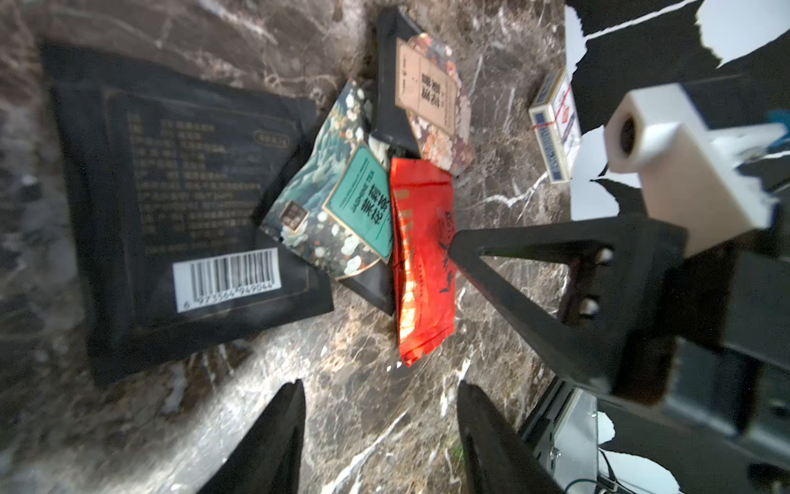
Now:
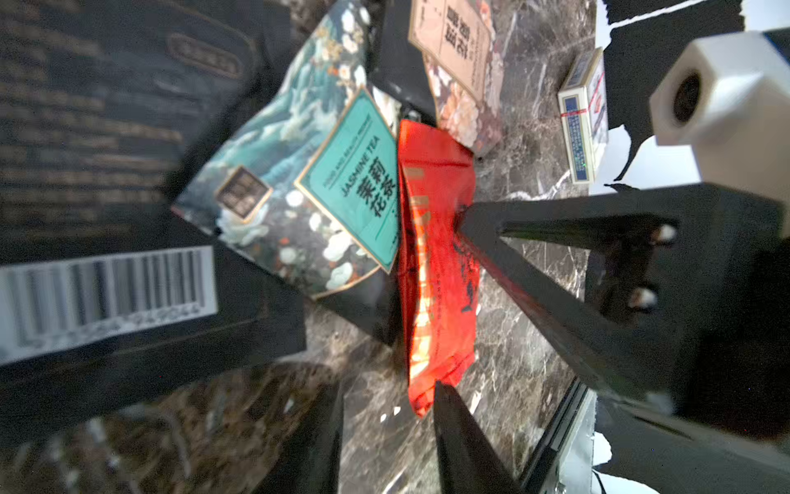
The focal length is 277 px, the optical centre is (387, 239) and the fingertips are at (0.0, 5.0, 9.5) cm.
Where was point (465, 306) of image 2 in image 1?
[443, 289]
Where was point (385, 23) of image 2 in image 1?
[379, 96]
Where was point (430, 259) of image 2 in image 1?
[413, 254]
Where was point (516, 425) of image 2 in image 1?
[507, 391]
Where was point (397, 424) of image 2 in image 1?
[400, 375]
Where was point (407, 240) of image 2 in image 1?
[397, 241]
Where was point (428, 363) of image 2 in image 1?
[414, 329]
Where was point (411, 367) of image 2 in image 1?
[400, 331]
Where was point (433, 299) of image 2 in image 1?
[416, 282]
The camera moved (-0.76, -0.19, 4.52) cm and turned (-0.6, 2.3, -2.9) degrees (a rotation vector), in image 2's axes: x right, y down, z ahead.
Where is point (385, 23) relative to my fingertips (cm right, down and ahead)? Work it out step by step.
Same point in image 1: (379, 96)
Lens distortion: small
Corrected for the turn = (379, 96) rotated by (0.6, -2.3, 2.9) degrees = (375, 92)
Disparity in y = 92 - 23 = 69 px
Pixels from centre = 92 - 239 = -147 px
Depth = (focal length * move down - pixels from centre * move ahead) / disparity = (277 * (-0.19) - (-147) * 4.52) / 69 = (-52.63 - (-664.44)) / 69 = 611.81 / 69 = 8.9 cm
Right of the camera: about -0.1 cm
Down from the camera: about -6.5 cm
Offset = (right, down, depth) - fingertips = (-0.1, -6.5, 8.9) - (0.0, 5.0, 9.5) = (-0.1, -11.5, -0.6) cm
Is that point where the fingertips would close? no
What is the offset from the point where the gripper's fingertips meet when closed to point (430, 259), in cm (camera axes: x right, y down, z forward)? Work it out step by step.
Same point in image 1: (413, 254)
Lens distortion: small
Corrected for the turn = (413, 254) rotated by (0.6, -2.3, 2.9) degrees = (401, 252)
Disparity in x = 401 - 430 = -29 px
Pixels from centre = 401 - 387 = 14 px
Depth = (focal length * move right - pixels from centre * move ahead) / disparity = (277 * (-0.76) - 14 * 4.52) / (-29) = (-210.52 - 63.28) / (-29) = -273.8 / (-29) = 9.4 cm
Right of the camera = (x - centre x) * depth / focal length = (430 - 387) * 9.4 / 277 = 1.5 cm
Down from the camera = (y - centre y) * depth / focal length = (259 - 239) * 9.4 / 277 = 0.7 cm
Offset = (right, down, depth) - fingertips = (1.5, 0.7, 9.4) - (0.0, 5.0, 9.5) = (1.5, -4.3, -0.1) cm
Is that point where the fingertips would close? no
